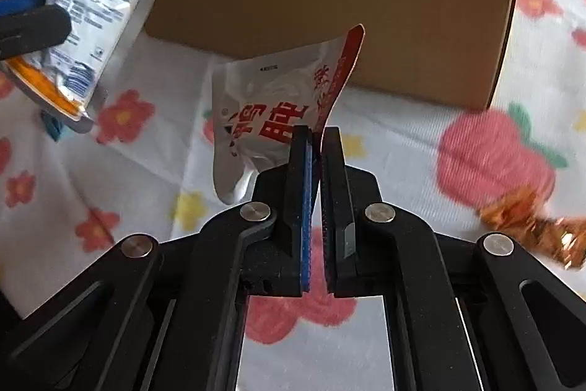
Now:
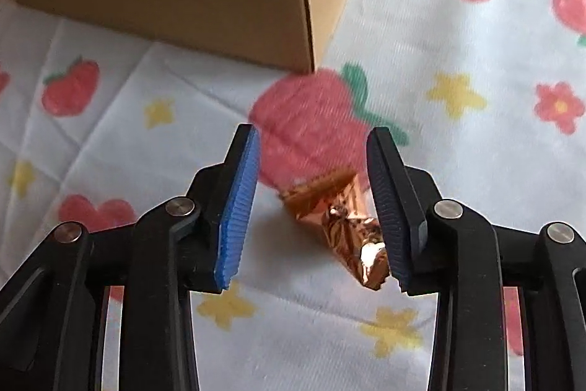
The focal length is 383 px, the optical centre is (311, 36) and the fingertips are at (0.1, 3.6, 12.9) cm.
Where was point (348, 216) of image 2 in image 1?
[548, 219]
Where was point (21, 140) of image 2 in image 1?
[182, 173]
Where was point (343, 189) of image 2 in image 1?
[533, 202]
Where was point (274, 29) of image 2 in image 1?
[455, 72]
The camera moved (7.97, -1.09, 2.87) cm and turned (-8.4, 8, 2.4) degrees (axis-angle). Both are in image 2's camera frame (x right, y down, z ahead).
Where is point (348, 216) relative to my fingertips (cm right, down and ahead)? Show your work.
Match in image 1: (548, 219)
Lens distortion: too large to triangulate
Depth ≈ 14.0 cm
Right of the camera ≈ 1.5 cm
Down from the camera ≈ 7.1 cm
From the fingertips = (right, down, depth) - fingertips = (1.5, 7.1, 14.0) - (0.1, 3.6, 12.9) = (1.4, 3.5, 1.1) cm
Between the fingers? no
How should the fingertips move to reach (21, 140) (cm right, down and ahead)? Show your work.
Match in image 1: (182, 173)
Lens distortion: too large to triangulate
Depth ≈ 18.9 cm
Right of the camera ≈ -18.9 cm
Down from the camera ≈ 6.8 cm
From the fingertips = (right, down, depth) - fingertips = (-18.9, 6.8, 18.9) - (0.1, 3.6, 12.9) = (-19.0, 3.2, 6.0) cm
Between the fingers? no
